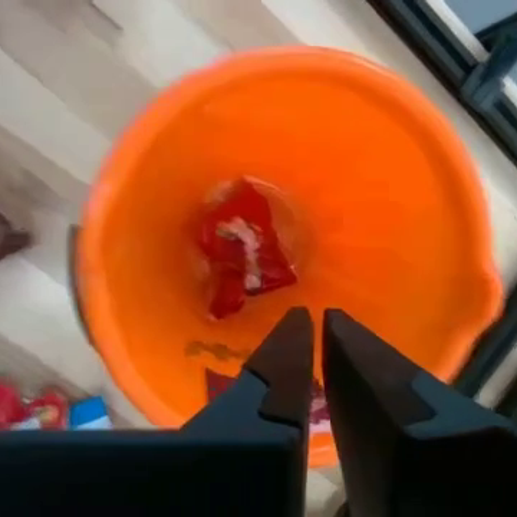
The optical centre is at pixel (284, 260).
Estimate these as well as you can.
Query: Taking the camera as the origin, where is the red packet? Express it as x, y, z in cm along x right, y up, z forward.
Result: [-2.4, -0.4, 28.8]
